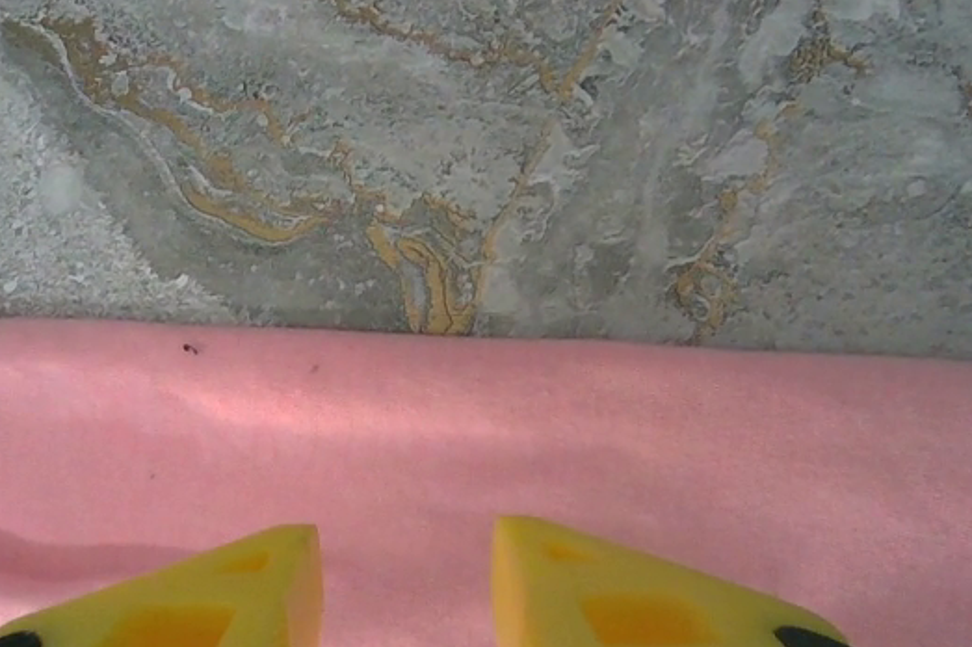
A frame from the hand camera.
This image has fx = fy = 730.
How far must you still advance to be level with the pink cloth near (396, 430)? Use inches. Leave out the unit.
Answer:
1.9
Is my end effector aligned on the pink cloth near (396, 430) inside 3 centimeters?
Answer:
Yes.
